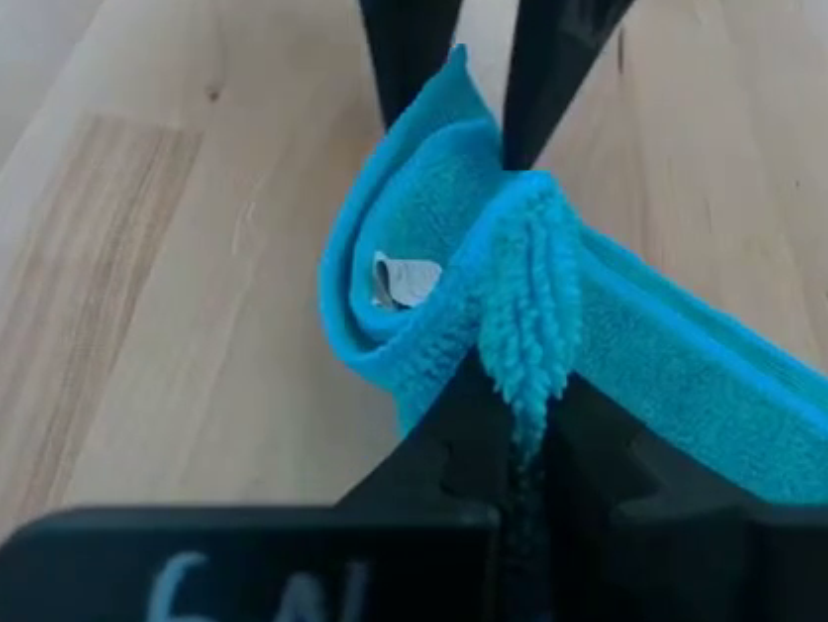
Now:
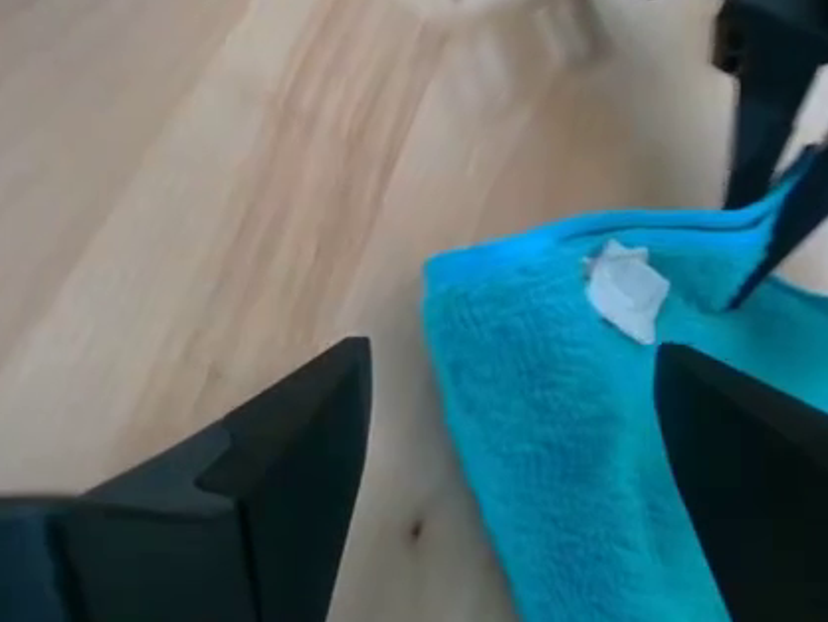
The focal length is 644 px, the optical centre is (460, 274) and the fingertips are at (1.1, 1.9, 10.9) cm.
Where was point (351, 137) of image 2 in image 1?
[99, 265]
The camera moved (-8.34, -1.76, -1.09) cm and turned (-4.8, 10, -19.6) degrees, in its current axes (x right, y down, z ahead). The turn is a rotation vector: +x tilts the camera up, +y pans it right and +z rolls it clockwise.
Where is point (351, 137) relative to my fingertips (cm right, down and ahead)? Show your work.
In image 1: (99, 265)
Lens distortion: small
With the camera's turn undone = (99, 265) rotated by (4.8, -10, 19.6) degrees = (-32, 49)
Parallax in x = -32 - 351 = -383 px
Pixels from centre = -32 - 460 = -492 px
Depth = (focal length * move right - pixels from centre * move ahead) / parallax = (644 * (-8.34) - (-492) * (-1.09)) / (-383) = (-5370.96 - 536.28) / (-383) = -5907.24 / (-383) = 15.4 cm
Right of the camera = (x - centre x) * depth / focal length = (351 - 460) * 15.4 / 644 = -2.6 cm
Down from the camera = (y - centre y) * depth / focal length = (137 - 274) * 15.4 / 644 = -3.3 cm
From the fingertips = (right, down, depth) - fingertips = (-2.6, -3.3, 15.4) - (1.1, 1.9, 10.9) = (-3.7, -5.2, 4.5) cm
Between the fingers? no
